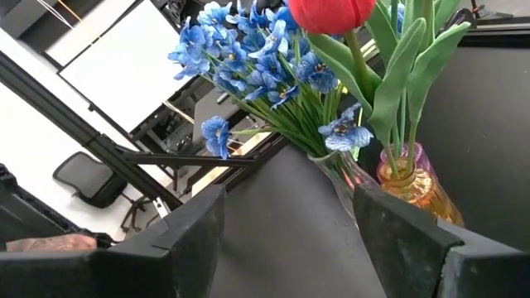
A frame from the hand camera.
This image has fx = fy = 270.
**For a loop over y counting up from 0 in top-left-origin pixel coordinates, which is reached first, the amber vase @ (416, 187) or the green leaf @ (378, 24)?**
the green leaf

**If this photo were turned upside down, which would then appear lower in it: the amber vase or the green leaf?**
the green leaf

